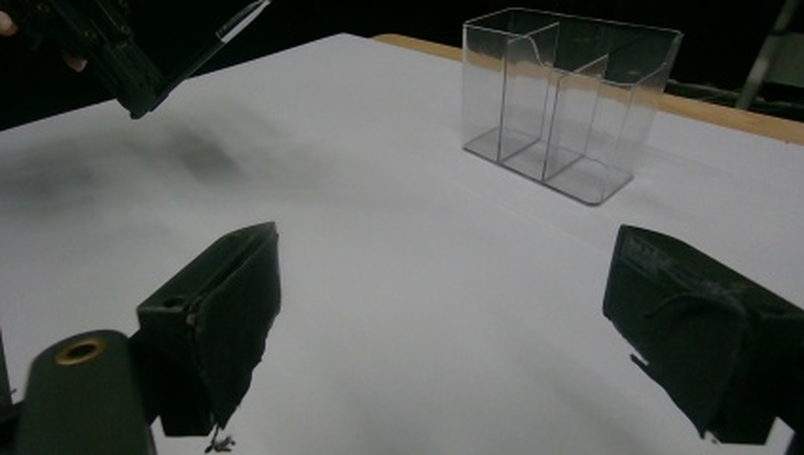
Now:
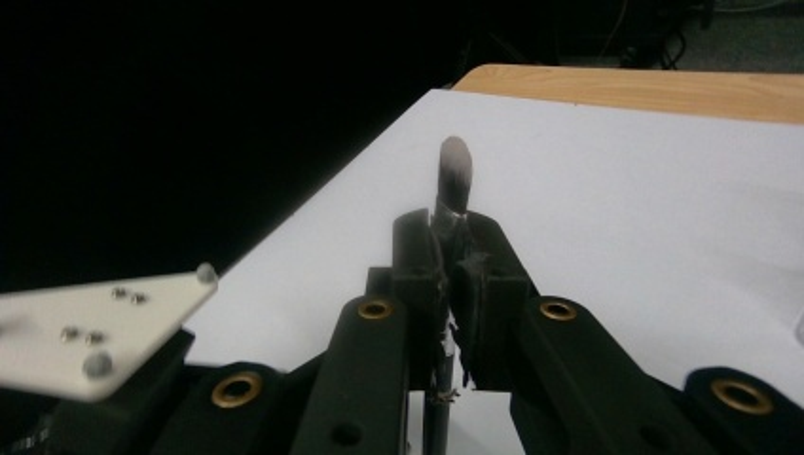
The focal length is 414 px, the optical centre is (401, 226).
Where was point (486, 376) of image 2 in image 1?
on the gripper
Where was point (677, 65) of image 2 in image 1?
hidden
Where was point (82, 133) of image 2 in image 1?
out of view
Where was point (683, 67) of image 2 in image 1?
hidden
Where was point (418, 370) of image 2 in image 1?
on the gripper
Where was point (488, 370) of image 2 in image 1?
on the gripper
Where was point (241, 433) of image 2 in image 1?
on the gripper
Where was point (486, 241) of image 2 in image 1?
on the gripper
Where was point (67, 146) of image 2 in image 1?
out of view
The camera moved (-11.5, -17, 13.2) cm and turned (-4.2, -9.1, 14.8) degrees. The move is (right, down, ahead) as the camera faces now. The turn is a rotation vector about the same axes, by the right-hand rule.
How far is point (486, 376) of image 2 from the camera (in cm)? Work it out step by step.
Same point in image 1: it moves with the camera, so can't triangulate
Depth by eye ≈ 7.9 cm
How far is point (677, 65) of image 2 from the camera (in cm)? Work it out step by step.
Same point in image 1: hidden, so can't triangulate
Depth by eye ≈ 137.8 cm
